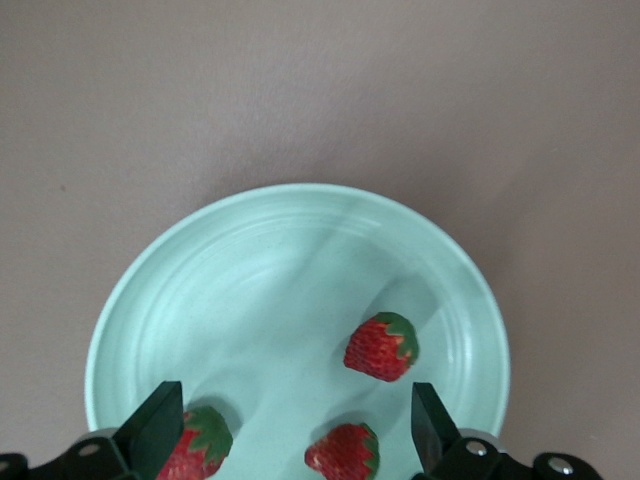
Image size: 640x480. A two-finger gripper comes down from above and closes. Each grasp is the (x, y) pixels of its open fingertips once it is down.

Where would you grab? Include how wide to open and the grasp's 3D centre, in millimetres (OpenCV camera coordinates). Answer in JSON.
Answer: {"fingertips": [[325, 368], [423, 307]], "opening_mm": 59, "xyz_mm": [26, 48, 198]}

